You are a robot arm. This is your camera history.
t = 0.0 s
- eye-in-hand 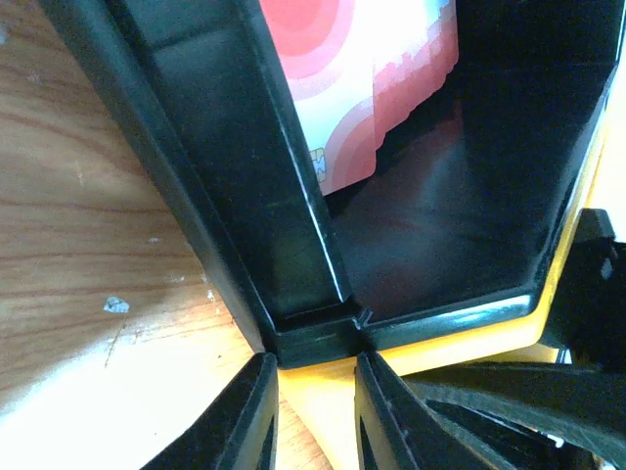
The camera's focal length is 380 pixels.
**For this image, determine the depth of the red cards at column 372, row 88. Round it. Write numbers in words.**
thirteen centimetres

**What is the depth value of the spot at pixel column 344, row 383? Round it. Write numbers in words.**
ten centimetres

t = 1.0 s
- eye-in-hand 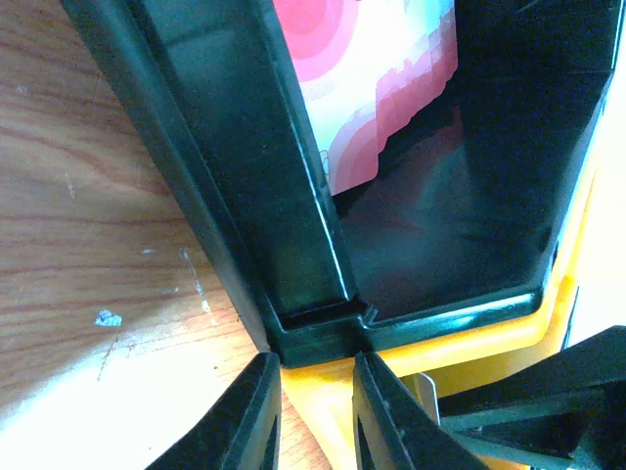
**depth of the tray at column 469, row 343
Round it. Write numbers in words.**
nine centimetres

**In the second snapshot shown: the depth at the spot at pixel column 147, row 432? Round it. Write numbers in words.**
ten centimetres

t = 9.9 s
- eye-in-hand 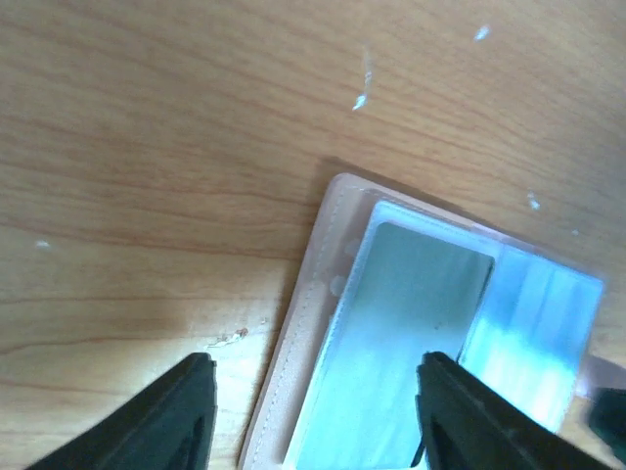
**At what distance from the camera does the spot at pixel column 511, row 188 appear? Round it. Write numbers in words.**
fifteen centimetres

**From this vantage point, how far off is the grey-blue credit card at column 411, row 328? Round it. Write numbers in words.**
thirteen centimetres

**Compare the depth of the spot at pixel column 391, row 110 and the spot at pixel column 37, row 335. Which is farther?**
the spot at pixel column 391, row 110

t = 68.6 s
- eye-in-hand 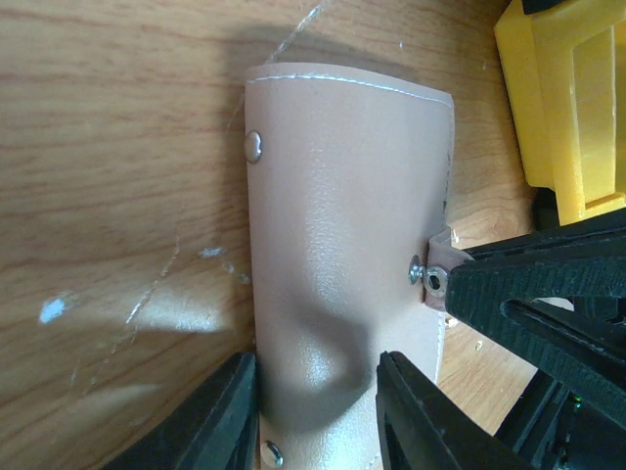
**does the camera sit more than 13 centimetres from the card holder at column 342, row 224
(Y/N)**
N

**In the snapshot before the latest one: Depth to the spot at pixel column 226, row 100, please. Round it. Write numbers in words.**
ten centimetres

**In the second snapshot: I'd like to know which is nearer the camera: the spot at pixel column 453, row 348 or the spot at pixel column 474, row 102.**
the spot at pixel column 453, row 348

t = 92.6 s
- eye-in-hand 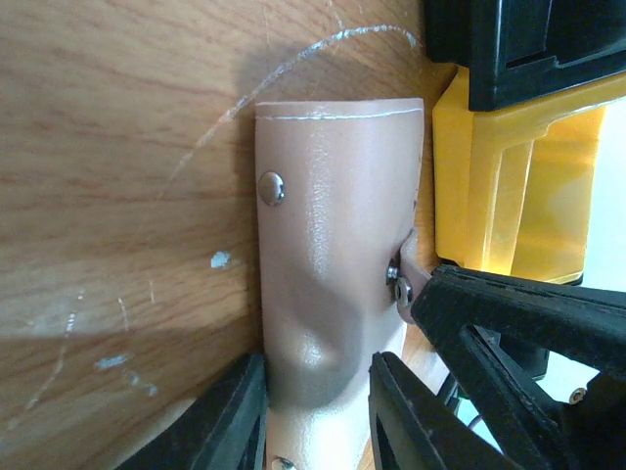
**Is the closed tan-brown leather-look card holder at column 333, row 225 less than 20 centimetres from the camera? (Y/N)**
Y

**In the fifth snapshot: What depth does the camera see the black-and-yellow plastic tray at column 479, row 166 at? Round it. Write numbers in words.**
sixteen centimetres

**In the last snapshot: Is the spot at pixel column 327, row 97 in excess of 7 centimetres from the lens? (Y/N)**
Y

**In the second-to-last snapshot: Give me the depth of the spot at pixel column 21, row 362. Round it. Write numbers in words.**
six centimetres

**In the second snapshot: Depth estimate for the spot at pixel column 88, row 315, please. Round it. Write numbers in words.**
nine centimetres

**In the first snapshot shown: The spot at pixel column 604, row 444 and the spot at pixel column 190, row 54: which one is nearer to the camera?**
the spot at pixel column 190, row 54

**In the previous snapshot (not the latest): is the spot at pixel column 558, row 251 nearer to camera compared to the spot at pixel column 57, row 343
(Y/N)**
N

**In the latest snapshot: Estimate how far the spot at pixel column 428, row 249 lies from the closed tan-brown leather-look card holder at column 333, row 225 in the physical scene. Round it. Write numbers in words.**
sixteen centimetres

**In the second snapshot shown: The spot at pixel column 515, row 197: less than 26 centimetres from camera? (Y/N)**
Y

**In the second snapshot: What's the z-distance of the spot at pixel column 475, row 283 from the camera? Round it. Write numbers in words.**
nine centimetres

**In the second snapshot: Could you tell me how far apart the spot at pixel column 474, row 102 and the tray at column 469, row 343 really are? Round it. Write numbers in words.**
eleven centimetres

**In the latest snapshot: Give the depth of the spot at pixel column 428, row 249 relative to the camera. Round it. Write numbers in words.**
twenty-three centimetres

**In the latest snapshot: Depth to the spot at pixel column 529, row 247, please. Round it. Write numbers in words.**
twenty-three centimetres

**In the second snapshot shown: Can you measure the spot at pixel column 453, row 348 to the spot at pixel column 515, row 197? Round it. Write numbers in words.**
five centimetres

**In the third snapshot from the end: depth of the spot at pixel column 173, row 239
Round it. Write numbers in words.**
ten centimetres

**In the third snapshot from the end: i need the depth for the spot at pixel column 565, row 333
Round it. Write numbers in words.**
seventeen centimetres

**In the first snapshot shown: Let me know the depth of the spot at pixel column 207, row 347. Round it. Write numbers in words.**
twelve centimetres

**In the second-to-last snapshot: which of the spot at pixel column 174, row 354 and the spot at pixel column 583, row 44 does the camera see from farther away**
the spot at pixel column 583, row 44

